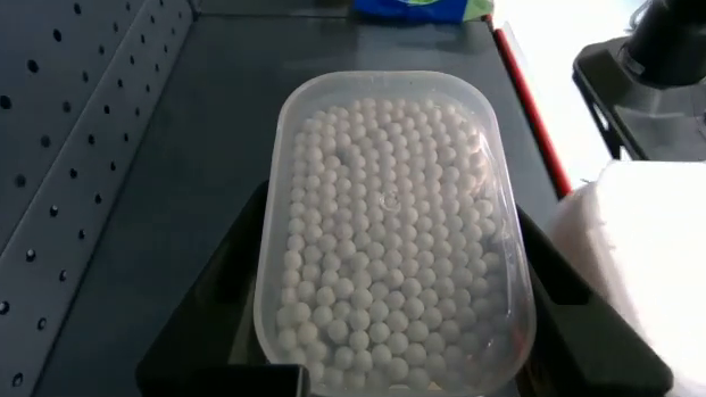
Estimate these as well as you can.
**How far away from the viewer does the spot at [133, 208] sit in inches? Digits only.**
9

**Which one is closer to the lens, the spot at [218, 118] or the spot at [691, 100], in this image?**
spot at [218, 118]

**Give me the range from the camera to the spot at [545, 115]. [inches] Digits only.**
12

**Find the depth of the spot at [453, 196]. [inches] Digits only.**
4

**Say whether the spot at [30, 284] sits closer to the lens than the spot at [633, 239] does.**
No.

